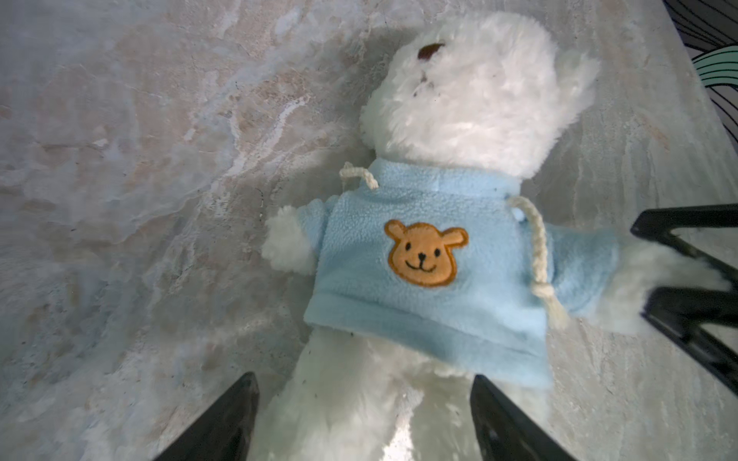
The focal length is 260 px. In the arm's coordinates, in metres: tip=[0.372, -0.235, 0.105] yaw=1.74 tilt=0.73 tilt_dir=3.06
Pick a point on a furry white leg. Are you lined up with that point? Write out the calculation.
Furry white leg: at (652, 266)
Where the gripper would land if it went straight down: (331, 345)
Gap right in the image ≈ 0.136 m
Gap up in the image ≈ 0.044 m
Image right, in the arm's axes = (cos(yaw), sin(yaw)) = (cos(1.74), sin(1.74)) = (-0.168, 0.986)
Image up, in the arm's axes = (-sin(yaw), cos(yaw)) = (-0.986, -0.168)
Move = gap right × image right + gap up × image up = 0.136 × (-0.168, 0.986) + 0.044 × (-0.986, -0.168) = (-0.066, 0.127) m
Goal = tip + move = (0.372, -0.235) + (-0.066, 0.127) = (0.306, -0.108) m
Length of the move = √((-0.066)² + 0.127²) = 0.143 m
Lined up (within 0.02 m)? 0.143 ≥ 0.02, so no
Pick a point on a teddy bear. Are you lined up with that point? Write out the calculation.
Teddy bear: at (449, 277)
Where the gripper would land if it went straight down: (331, 345)
Gap right in the image ≈ 0.043 m
Gap up in the image ≈ 0.038 m
Image right, in the arm's axes = (cos(yaw), sin(yaw)) = (cos(1.74), sin(1.74)) = (-0.168, 0.986)
Image up, in the arm's axes = (-sin(yaw), cos(yaw)) = (-0.986, -0.168)
Move = gap right × image right + gap up × image up = 0.043 × (-0.168, 0.986) + 0.038 × (-0.986, -0.168) = (-0.045, 0.036) m
Goal = tip + move = (0.372, -0.235) + (-0.045, 0.036) = (0.327, -0.199) m
Length of the move = √((-0.045)² + 0.036²) = 0.058 m
Lined up (within 0.02 m)? 0.058 ≥ 0.02, so no
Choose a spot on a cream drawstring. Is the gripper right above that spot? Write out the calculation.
Cream drawstring: at (542, 289)
Where the gripper would land if it went straight down: (331, 345)
Gap right in the image ≈ 0.086 m
Gap up in the image ≈ 0.034 m
Image right, in the arm's axes = (cos(yaw), sin(yaw)) = (cos(1.74), sin(1.74)) = (-0.168, 0.986)
Image up, in the arm's axes = (-sin(yaw), cos(yaw)) = (-0.986, -0.168)
Move = gap right × image right + gap up × image up = 0.086 × (-0.168, 0.986) + 0.034 × (-0.986, -0.168) = (-0.048, 0.079) m
Goal = tip + move = (0.372, -0.235) + (-0.048, 0.079) = (0.324, -0.156) m
Length of the move = √((-0.048)² + 0.079²) = 0.092 m
Lined up (within 0.02 m)? 0.092 ≥ 0.02, so no
